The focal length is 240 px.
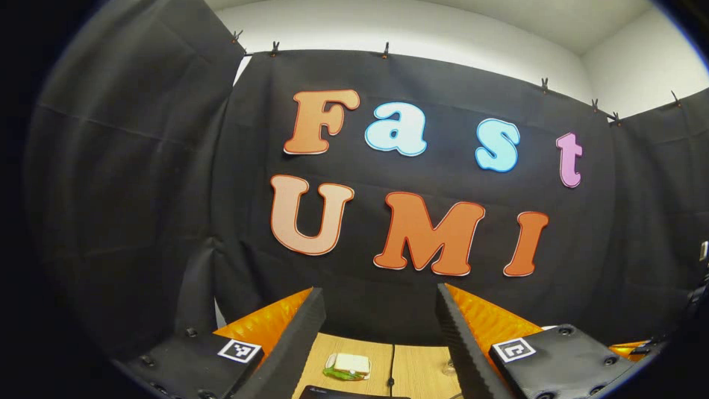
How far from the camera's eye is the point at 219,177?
0.94m

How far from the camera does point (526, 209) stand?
0.66m

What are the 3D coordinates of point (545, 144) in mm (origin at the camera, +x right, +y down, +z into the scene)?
(681, -217, 633)

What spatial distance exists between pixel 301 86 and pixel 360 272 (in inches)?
33.86

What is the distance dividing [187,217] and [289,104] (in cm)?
66.9

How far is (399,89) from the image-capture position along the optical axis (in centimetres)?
80.3

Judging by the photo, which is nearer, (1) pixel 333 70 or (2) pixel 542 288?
(2) pixel 542 288

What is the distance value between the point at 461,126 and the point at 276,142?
2.301ft

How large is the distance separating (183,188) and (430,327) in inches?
44.79

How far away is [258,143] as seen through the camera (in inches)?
36.05

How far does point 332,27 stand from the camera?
91.3 cm

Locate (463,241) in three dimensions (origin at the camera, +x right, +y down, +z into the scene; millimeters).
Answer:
(355, 162, 719)

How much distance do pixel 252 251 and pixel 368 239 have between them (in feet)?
1.66

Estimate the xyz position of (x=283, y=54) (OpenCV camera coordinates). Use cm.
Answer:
(-34.7, -73.8, 86.8)

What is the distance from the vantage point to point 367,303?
825 mm

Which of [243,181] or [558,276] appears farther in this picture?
[243,181]

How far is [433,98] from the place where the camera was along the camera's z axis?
2.495 ft

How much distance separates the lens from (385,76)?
814mm

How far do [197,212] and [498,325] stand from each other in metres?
1.08

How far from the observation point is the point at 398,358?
685 millimetres

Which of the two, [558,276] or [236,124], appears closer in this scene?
[558,276]
